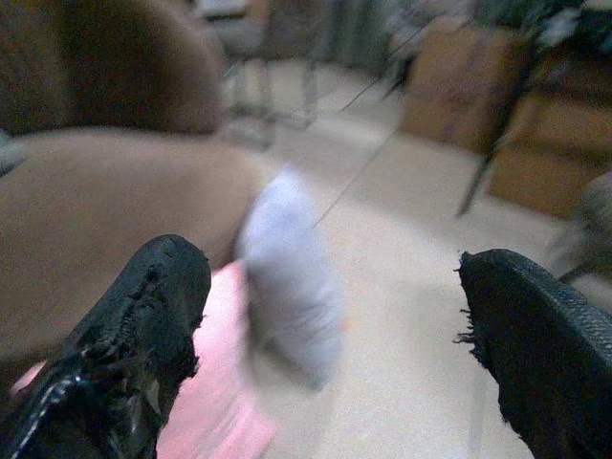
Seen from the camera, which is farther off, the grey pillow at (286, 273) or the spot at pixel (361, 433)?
spot at pixel (361, 433)

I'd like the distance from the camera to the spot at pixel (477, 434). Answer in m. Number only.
0.736

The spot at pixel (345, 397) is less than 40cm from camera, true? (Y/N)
N

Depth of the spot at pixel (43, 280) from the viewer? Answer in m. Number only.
0.447

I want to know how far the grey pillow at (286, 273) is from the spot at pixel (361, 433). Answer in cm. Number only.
34.7

